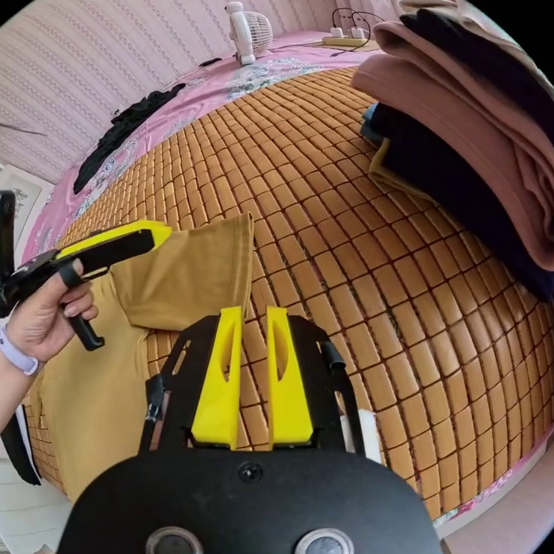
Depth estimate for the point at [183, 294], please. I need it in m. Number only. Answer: 0.271
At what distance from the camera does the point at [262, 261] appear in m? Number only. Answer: 0.257
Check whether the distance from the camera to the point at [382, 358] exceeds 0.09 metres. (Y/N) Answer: Y
